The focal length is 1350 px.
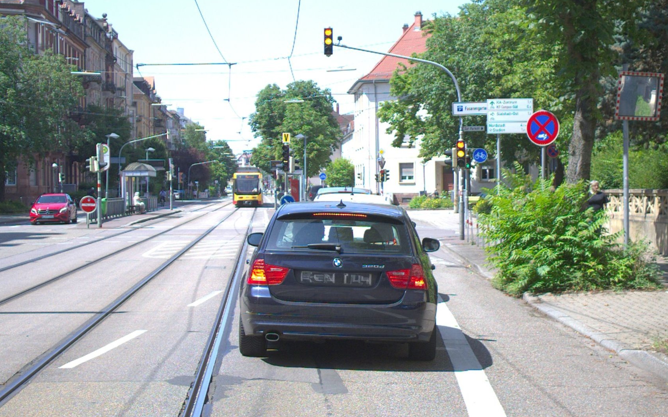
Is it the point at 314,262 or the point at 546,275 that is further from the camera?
the point at 546,275

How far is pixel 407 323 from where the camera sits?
1117 cm

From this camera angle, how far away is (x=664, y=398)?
1075cm

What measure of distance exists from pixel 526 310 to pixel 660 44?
7131 mm

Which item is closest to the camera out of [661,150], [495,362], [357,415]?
[357,415]

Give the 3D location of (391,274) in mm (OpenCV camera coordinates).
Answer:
(482, 554, 11307)

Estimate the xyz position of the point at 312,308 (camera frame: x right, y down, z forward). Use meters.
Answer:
(-0.17, 0.83, 11.25)

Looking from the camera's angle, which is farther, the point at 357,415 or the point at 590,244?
the point at 590,244

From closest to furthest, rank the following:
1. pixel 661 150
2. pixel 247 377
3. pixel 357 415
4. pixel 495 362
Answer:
pixel 357 415 < pixel 247 377 < pixel 495 362 < pixel 661 150

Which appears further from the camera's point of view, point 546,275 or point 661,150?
point 661,150

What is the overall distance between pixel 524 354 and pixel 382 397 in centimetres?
358

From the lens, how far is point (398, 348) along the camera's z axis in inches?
474

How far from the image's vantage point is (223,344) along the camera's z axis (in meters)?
13.6

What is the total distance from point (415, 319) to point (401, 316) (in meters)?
0.12

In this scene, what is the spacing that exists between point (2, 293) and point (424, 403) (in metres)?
11.9

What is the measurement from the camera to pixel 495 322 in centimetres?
1668

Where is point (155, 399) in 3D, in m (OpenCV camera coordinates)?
(-1.32, 1.40, 9.96)

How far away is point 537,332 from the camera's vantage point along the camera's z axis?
51.3ft

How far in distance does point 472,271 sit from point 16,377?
1795 cm

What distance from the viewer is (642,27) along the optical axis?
77.2 feet

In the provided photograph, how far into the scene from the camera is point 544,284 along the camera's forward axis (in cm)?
2052

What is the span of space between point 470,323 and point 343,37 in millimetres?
25775

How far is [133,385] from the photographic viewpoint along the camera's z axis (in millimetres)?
10627
